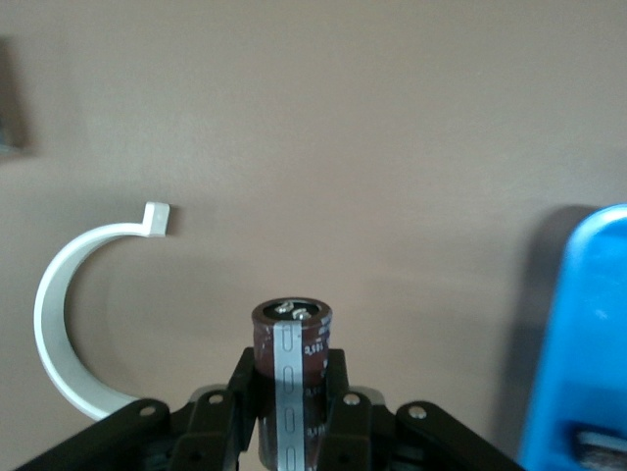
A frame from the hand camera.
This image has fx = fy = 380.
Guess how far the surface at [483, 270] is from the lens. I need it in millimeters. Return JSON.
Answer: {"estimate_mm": 299}
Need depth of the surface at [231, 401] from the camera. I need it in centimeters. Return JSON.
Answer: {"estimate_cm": 11.8}
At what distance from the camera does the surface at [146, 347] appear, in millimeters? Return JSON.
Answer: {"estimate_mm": 323}
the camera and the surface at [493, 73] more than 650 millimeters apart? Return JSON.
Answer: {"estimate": false}
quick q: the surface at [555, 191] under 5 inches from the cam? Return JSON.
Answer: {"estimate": false}
